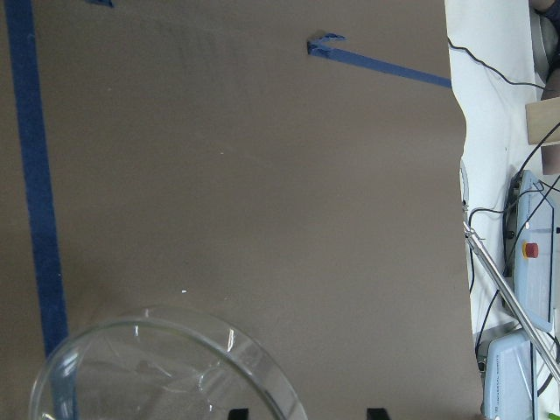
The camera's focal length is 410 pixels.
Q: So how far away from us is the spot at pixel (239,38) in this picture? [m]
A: 0.261 metres.
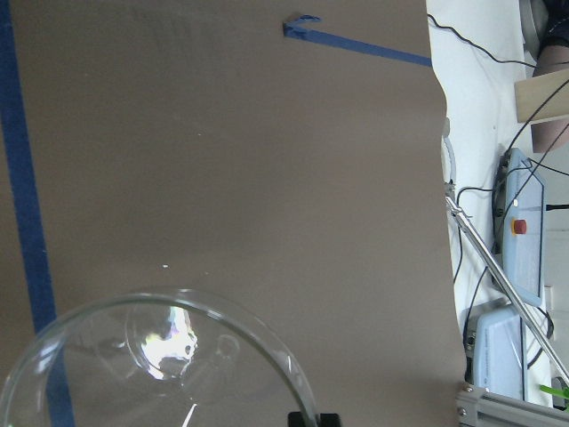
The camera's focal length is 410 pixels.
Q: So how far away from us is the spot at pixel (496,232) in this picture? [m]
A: 1.081 metres.
